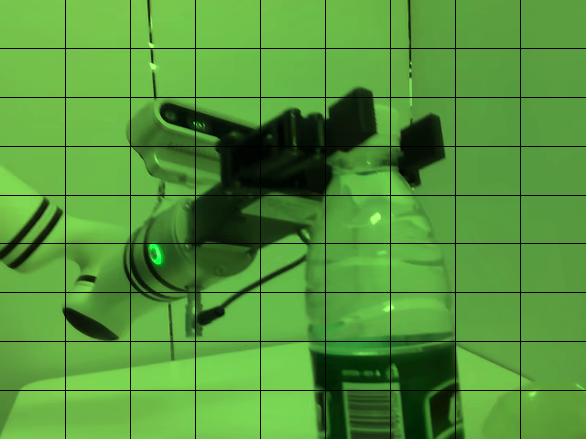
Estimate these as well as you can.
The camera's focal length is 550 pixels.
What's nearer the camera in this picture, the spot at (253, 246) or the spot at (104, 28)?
the spot at (253, 246)
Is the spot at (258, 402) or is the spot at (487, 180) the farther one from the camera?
the spot at (487, 180)
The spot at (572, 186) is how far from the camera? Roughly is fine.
24 inches
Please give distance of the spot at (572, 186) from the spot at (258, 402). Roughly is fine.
17 inches
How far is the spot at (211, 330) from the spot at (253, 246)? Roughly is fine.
24 inches
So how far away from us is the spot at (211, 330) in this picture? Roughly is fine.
33 inches
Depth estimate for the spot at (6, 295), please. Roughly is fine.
30 inches
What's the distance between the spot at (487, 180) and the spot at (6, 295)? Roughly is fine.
26 inches
